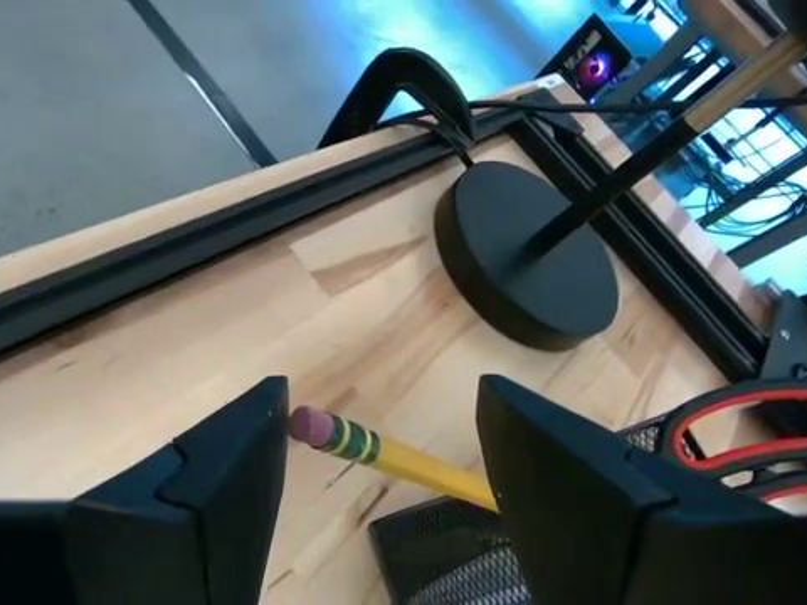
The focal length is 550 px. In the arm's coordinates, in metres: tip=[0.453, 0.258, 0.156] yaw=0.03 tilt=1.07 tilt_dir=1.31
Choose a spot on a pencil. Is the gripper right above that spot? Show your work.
Pencil: at (321, 429)
Going straight down, the gripper lands at: (361, 423)
Offset right in the picture ≈ -0.011 m
Offset up in the picture ≈ -0.006 m
Picture right, in the arm's axes = (cos(yaw), sin(yaw)) = (cos(0.03), sin(0.03)) = (1.000, 0.030)
Picture up, in the arm's axes = (-sin(yaw), cos(yaw)) = (-0.030, 1.000)
Move = offset right × picture right + offset up × picture up = -0.011 × (1.000, 0.030) + (-0.006) × (-0.030, 1.000) = (-0.011, -0.006) m
Goal = tip + move = (0.453, 0.258) + (-0.011, -0.006) = (0.442, 0.252) m
Distance to move = √((-0.011)² + (-0.006)²) = 0.013 m
Lined up (within 0.02 m)? 0.013 < 0.02, so yes
